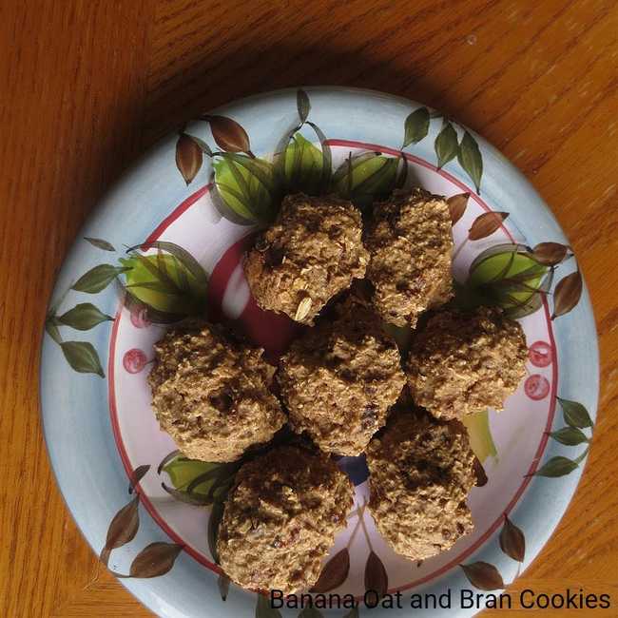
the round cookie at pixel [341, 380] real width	5.0 centimeters
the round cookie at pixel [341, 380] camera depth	34.7 centimeters
